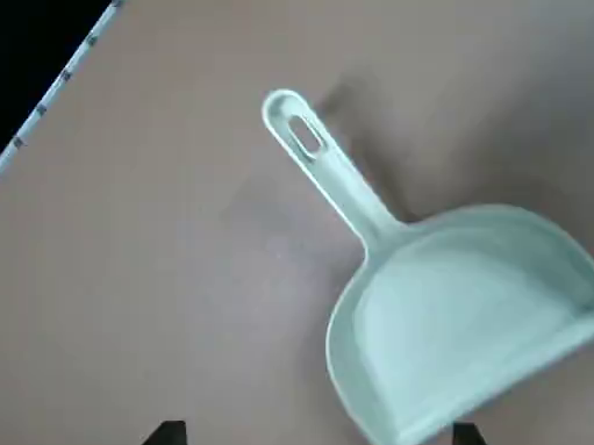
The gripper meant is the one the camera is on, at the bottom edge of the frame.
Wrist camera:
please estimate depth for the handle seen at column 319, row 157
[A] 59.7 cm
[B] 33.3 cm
[B] 33.3 cm
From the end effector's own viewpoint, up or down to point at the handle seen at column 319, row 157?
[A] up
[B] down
[A] up
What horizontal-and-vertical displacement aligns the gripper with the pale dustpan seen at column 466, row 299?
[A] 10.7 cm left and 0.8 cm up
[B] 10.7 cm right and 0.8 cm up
[B] 10.7 cm right and 0.8 cm up
